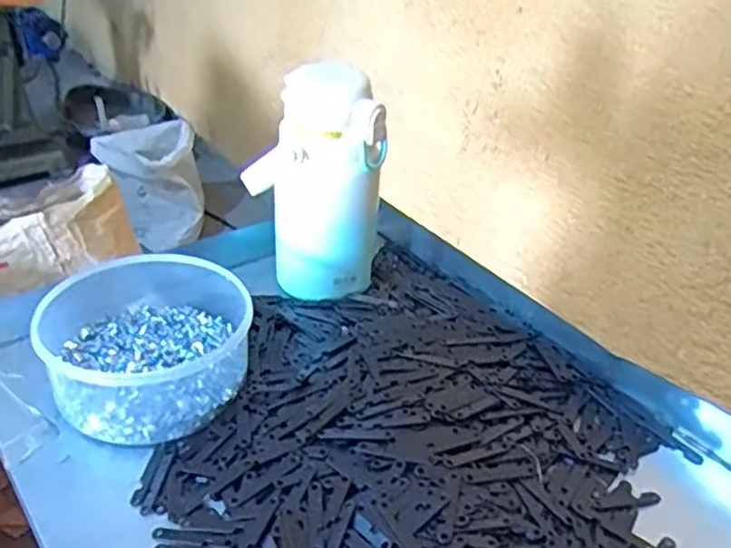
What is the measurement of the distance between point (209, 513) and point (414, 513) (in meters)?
0.13

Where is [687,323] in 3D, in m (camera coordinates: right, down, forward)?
(0.596, 0.091, 1.340)

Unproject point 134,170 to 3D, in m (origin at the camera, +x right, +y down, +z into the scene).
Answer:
(-0.722, -0.325, 2.267)

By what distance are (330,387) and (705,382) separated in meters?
1.05

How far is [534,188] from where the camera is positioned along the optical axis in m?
1.56

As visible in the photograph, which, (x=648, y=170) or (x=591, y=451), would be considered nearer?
(x=591, y=451)

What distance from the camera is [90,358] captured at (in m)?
0.53

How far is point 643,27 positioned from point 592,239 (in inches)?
16.65

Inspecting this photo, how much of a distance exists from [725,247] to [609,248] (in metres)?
0.25

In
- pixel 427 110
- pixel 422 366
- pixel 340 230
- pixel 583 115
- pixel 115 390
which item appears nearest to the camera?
pixel 115 390

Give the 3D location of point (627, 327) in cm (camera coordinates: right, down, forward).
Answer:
(52.8, 10.7, 146.4)

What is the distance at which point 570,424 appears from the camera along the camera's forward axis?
0.52 m

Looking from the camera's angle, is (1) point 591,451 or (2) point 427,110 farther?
(2) point 427,110

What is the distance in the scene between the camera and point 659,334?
140.6 cm

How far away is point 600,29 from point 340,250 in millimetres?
957

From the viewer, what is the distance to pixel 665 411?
0.54 meters

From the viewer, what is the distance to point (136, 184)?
230.6 cm

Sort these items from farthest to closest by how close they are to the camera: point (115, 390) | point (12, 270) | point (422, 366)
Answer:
point (12, 270)
point (422, 366)
point (115, 390)

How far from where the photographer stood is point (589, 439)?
0.51m

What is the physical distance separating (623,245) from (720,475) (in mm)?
985

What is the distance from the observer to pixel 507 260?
66.26 inches

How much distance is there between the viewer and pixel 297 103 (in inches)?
22.87

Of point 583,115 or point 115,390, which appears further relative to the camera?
point 583,115
